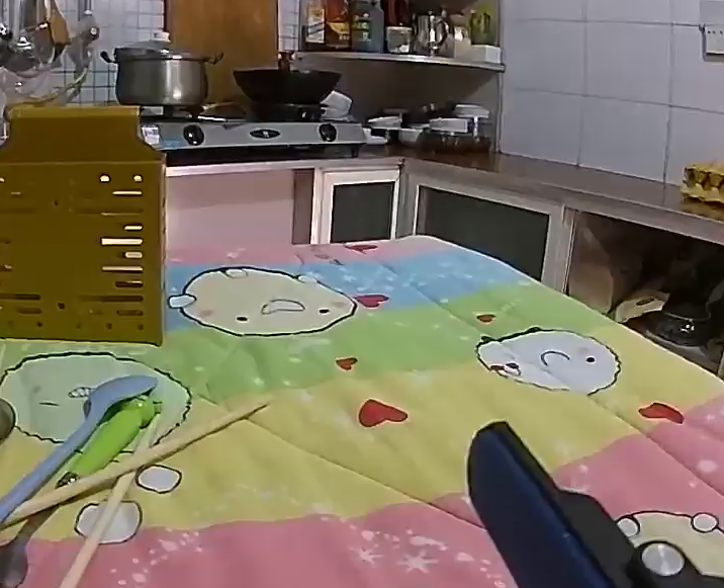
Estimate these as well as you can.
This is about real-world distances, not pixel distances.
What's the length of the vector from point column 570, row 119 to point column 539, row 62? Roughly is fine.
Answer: 0.2 metres.
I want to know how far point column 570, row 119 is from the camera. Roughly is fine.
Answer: 2.0 metres.
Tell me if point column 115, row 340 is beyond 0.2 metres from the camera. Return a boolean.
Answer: True
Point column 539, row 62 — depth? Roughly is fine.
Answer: 2.0 metres.
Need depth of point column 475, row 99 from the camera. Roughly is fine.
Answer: 2.3 metres.
